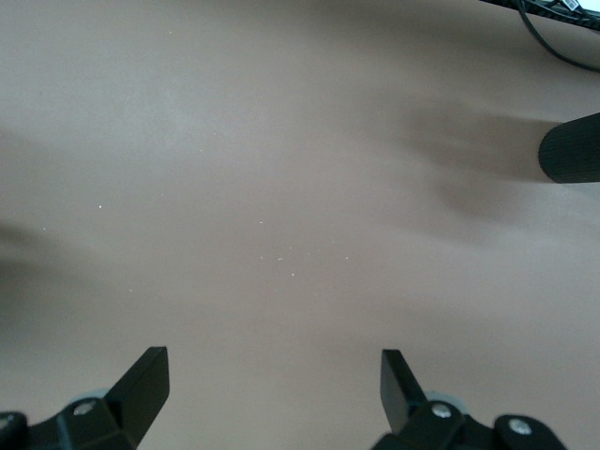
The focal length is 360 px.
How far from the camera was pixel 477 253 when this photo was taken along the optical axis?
0.587m

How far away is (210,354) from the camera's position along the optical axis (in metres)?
0.611

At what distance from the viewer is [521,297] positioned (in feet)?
1.946

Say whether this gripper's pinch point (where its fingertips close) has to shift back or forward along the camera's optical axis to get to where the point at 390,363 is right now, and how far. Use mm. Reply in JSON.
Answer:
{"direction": "back", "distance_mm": 30}

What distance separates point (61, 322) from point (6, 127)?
33.1cm

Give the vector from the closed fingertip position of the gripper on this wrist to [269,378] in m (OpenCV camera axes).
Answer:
(-0.045, 0.198, 0.450)

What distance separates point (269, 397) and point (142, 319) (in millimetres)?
254

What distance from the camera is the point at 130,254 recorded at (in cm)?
59.7

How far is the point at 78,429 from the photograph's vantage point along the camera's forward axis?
0.319 ft

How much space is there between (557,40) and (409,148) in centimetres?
27.6

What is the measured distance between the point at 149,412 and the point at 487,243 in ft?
1.896

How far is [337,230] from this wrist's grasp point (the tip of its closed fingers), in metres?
0.432

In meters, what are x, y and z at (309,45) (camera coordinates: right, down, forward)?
(0.012, -0.281, 0.560)

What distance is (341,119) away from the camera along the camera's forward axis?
0.570m

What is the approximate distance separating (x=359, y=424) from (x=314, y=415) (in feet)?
0.258

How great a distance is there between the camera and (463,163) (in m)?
0.574

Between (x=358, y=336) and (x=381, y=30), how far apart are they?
0.489 meters

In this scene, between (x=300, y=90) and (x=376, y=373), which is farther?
(x=376, y=373)

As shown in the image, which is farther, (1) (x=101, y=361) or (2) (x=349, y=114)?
(1) (x=101, y=361)

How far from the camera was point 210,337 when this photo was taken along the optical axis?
0.608 m

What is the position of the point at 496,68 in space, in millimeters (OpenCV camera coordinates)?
(301, -245, 559)

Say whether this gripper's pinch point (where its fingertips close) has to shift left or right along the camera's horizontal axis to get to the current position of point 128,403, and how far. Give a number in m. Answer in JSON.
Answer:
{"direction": "left", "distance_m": 0.045}

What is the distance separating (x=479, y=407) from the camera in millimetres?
612

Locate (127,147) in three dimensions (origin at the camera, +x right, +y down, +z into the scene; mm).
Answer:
(-280, -127, 580)
